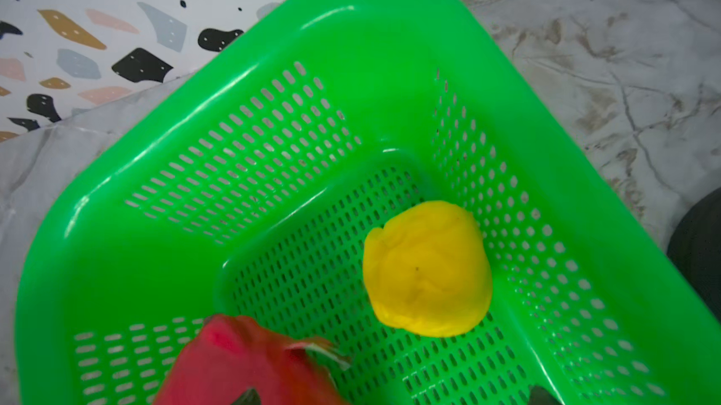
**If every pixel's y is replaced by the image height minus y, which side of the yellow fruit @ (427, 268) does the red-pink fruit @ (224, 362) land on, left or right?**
left

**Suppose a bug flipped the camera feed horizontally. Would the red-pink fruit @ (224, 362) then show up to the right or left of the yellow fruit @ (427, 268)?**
right

